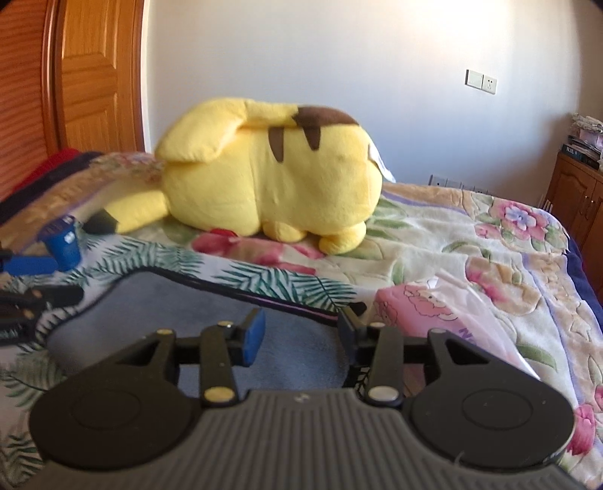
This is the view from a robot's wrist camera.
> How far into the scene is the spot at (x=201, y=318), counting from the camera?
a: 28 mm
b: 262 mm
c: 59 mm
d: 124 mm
b
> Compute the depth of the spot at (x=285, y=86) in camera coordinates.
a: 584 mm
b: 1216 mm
b
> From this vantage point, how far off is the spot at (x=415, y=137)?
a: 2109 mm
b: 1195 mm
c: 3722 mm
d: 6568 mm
b
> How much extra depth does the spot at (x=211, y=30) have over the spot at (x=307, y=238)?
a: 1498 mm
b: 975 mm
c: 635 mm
c
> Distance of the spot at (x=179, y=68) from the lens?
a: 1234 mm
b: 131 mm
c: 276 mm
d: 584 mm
a
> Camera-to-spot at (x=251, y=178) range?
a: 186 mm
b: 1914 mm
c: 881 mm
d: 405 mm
d
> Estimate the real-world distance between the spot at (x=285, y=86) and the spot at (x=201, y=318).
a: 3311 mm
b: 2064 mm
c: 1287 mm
c
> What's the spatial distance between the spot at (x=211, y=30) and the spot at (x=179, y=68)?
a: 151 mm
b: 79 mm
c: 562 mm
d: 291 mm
d
